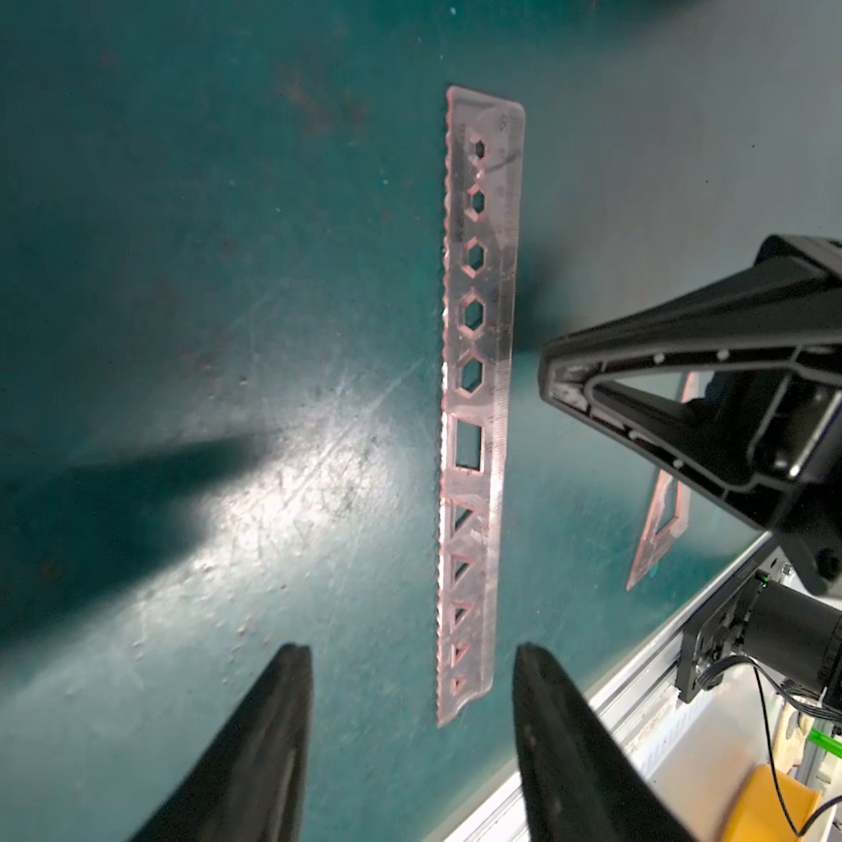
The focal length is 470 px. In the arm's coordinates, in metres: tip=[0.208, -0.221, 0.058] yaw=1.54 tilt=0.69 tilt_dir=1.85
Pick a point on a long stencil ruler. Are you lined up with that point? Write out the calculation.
Long stencil ruler: at (485, 121)
Spot straight below the gripper: (308, 562)
Gap right in the image ≈ 0.063 m
Gap up in the image ≈ 0.112 m
Image right, in the arm's axes = (cos(yaw), sin(yaw)) = (cos(1.54), sin(1.54)) = (0.031, 1.000)
Image up, in the arm's axes = (-sin(yaw), cos(yaw)) = (-1.000, 0.031)
Move = gap right · image right + gap up · image up = 0.063 · (0.031, 1.000) + 0.112 · (-1.000, 0.031) = (-0.110, 0.066) m
Target = tip + move = (0.208, -0.221) + (-0.110, 0.066) = (0.098, -0.155) m
Length of the move = √((-0.110)² + 0.066²) = 0.128 m
Lined up (within 0.02 m)? 0.128 ≥ 0.02, so no
